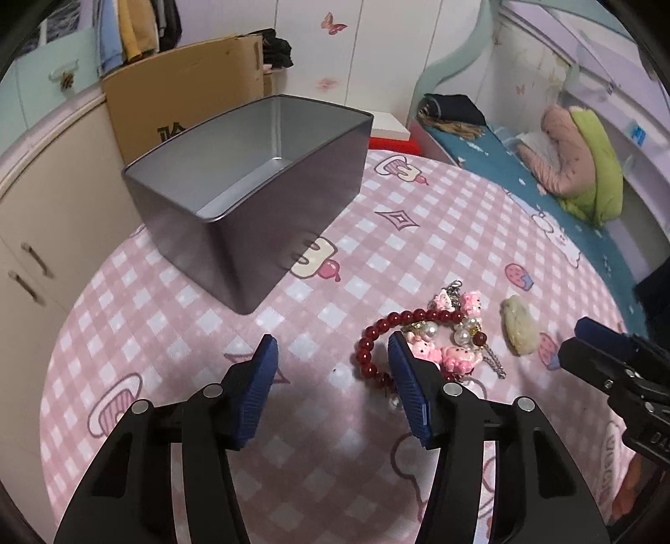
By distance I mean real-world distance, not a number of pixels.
**Question:** How far is it from the spot at pixel (212, 238) over to the spot at pixel (412, 387)? A rough figure will do.
**Answer:** roughly 9 centimetres

**Question:** Looking at this photo, what's the depth of the spot at pixel (195, 296)? A rough figure will do.
**Answer:** roughly 14 centimetres

**Question:** Say whether the spot at pixel (294, 410) is located less than 5 centimetres from the camera that shot this. True or false?
**Answer:** false

**Question:** Does the camera see the spot at pixel (412, 387) at a greater distance than the spot at pixel (375, 106)? True or false?
**Answer:** false

**Question:** I want to know how far the spot at pixel (212, 238) is from the camera. A rough figure will do.
**Answer:** roughly 9 centimetres

**Question:** How far do you reckon the spot at pixel (375, 106) is from the spot at pixel (195, 296)? A rough figure will do.
**Answer:** roughly 146 centimetres

**Question:** Range to the spot at pixel (165, 297)? A rough figure will do.
**Answer:** roughly 13 centimetres

**Question:** Next, the distance between the spot at pixel (294, 410) and the spot at pixel (519, 365). A rough figure will do.
**Answer:** roughly 14 centimetres

